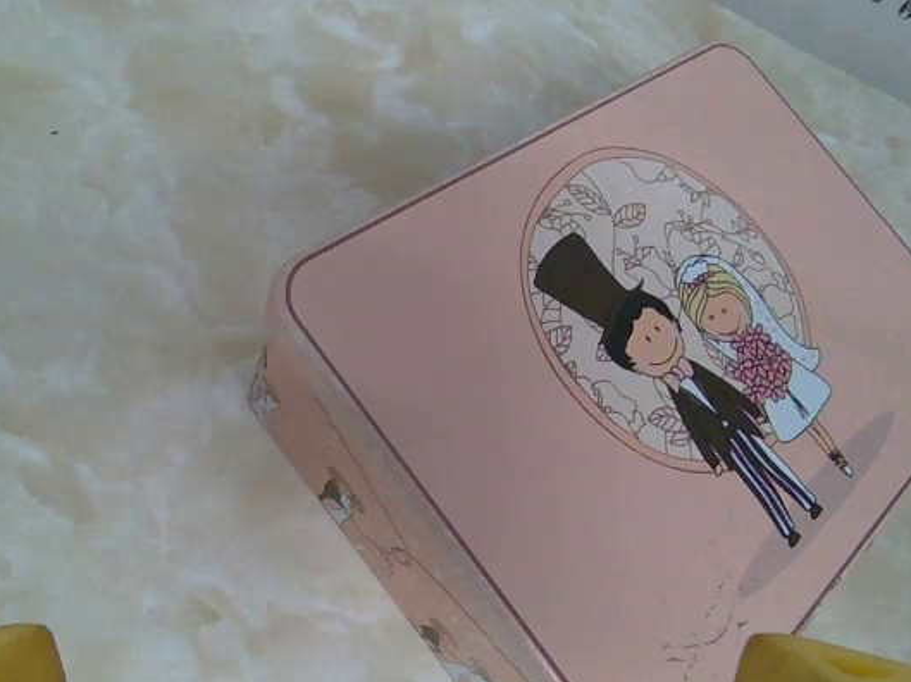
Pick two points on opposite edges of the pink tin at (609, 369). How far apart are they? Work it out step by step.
Physical span ≈ 17.5 cm
Edges: (460, 175), (804, 623)
Span in pixels = √((804 − 460)² + (623 − 175)²) = 565 px
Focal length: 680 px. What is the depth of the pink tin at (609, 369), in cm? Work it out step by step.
Distance = focal length × physical span ÷ span in pixels = 680 × 17.5 ÷ 565 = 21.1 cm
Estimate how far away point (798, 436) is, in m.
0.227
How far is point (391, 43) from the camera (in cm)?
34.1
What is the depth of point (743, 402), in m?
0.224
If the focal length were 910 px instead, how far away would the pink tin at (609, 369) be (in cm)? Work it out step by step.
Distance = focal length × physical span ÷ span in pixels = 910 × 17.5 ÷ 565 = 28.2 cm
